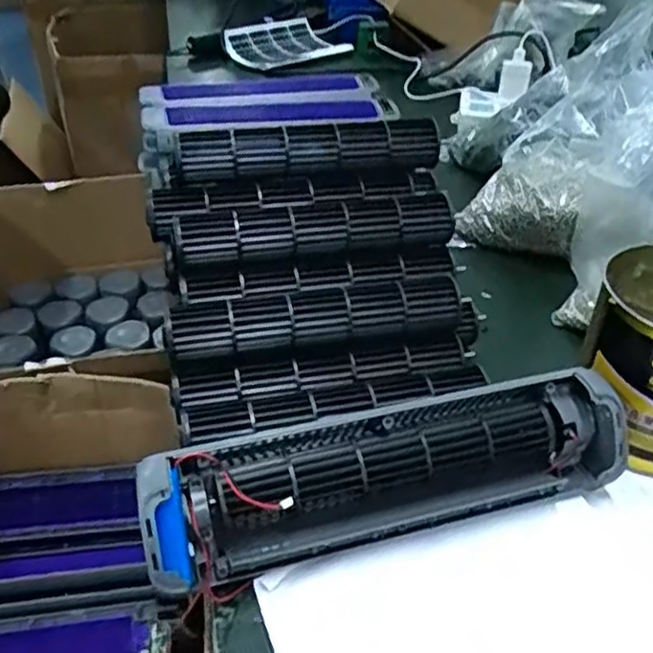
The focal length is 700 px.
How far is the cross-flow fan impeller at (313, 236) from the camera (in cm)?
55.7
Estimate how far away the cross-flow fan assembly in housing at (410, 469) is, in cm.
43.8
